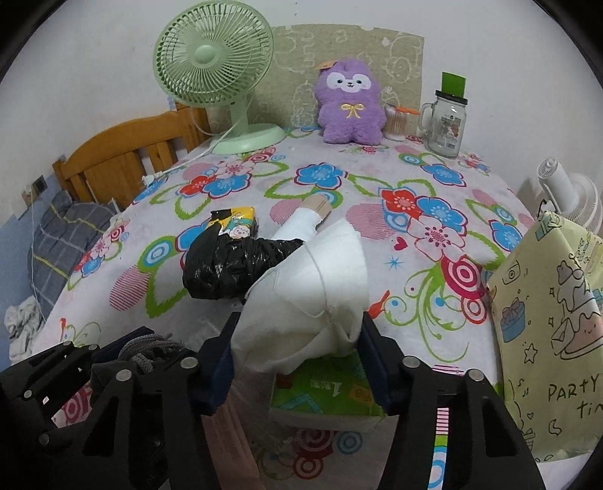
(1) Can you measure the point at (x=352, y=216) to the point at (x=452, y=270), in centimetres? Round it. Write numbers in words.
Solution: twelve centimetres
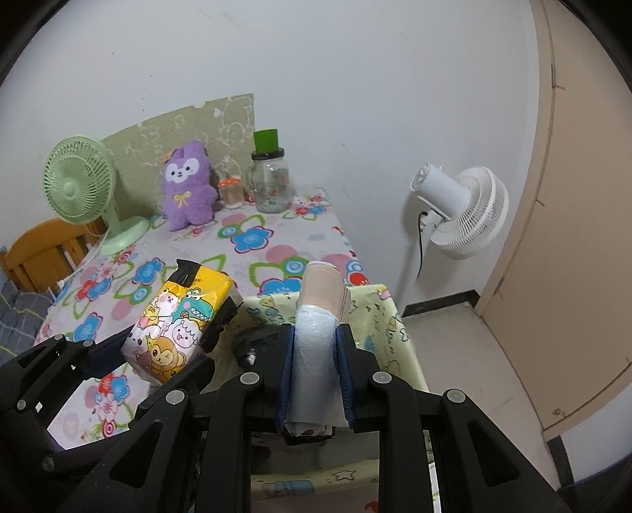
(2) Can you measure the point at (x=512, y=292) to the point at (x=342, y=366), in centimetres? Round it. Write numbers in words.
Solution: one hundred twenty-two centimetres
